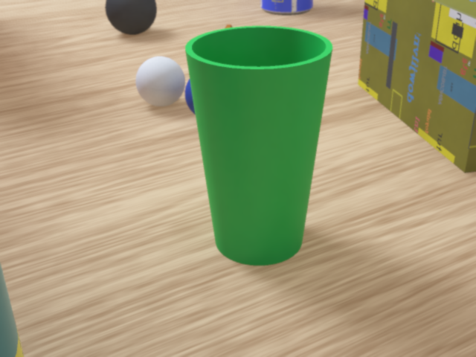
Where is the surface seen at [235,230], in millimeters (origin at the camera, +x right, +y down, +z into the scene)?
(-1, 25, 302)

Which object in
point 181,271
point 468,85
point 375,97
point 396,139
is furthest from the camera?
point 375,97

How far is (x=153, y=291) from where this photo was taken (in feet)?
0.967

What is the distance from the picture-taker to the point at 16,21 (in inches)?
29.57

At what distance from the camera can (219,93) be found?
26.2cm

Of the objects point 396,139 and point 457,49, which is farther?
point 396,139

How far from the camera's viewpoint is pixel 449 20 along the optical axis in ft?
1.266

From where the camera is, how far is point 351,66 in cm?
58.1

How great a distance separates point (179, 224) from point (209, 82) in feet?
0.357

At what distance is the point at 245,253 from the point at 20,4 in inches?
26.10

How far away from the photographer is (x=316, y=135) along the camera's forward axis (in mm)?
287

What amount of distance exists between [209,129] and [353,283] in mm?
103

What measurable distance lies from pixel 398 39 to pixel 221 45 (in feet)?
0.657

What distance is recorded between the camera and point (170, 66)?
1.574 ft

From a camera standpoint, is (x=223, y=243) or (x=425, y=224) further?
(x=425, y=224)

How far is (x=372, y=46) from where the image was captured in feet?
1.634

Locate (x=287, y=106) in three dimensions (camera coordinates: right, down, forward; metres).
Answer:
(0.021, -0.031, 0.262)
